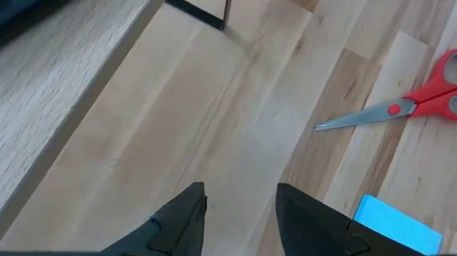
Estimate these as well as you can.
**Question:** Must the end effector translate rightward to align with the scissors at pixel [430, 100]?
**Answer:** yes

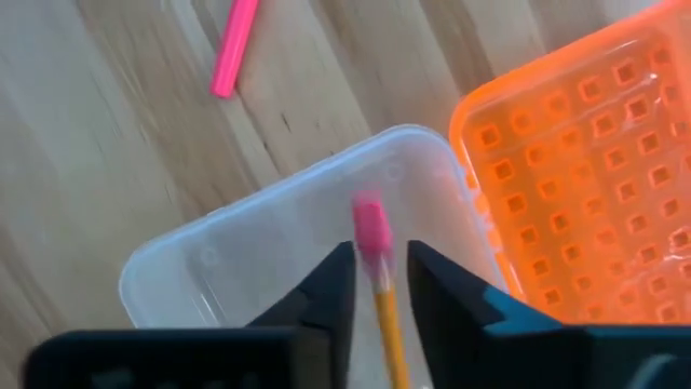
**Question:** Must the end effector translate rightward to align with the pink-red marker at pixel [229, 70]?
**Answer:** no

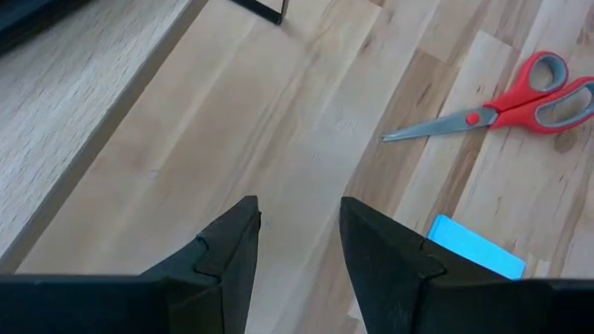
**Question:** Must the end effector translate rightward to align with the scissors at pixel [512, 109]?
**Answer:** yes

